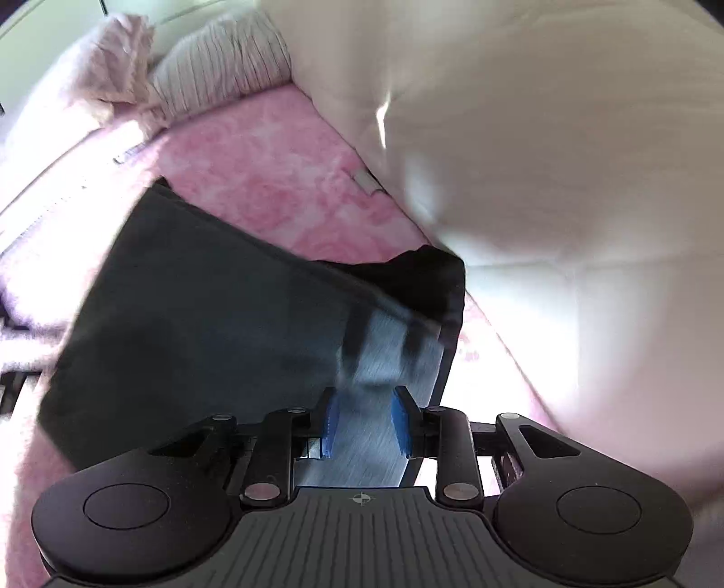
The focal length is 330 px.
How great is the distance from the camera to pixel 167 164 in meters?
0.479

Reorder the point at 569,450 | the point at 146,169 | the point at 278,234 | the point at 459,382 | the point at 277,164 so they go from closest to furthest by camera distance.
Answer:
1. the point at 569,450
2. the point at 459,382
3. the point at 278,234
4. the point at 277,164
5. the point at 146,169

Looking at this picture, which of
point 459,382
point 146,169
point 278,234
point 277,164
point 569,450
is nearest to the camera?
point 569,450

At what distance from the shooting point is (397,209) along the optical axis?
0.322 metres

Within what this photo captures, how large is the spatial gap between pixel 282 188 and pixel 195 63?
0.471m

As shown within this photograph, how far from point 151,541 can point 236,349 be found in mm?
185

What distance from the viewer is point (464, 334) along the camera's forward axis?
24.6 centimetres

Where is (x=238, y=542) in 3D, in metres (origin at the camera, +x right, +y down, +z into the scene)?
(-0.018, 0.036, 0.041)

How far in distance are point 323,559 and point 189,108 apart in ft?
2.538

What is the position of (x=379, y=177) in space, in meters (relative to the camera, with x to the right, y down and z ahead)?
(0.029, -0.143, 0.343)

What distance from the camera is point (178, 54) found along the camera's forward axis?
0.481 metres

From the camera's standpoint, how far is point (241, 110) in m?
0.534

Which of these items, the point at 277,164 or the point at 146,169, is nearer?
the point at 277,164

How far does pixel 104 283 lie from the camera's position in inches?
10.46

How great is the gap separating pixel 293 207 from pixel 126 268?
0.186 meters

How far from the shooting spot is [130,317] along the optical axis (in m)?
0.243

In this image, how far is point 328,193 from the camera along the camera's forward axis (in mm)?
351

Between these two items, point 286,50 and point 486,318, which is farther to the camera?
point 286,50

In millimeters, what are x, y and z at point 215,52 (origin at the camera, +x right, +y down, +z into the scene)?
(-293, -548, 511)

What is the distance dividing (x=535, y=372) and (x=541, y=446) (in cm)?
18.1

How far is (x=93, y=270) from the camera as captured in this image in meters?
0.379

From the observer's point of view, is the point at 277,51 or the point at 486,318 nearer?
the point at 486,318

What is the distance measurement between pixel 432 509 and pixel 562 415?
0.707 ft
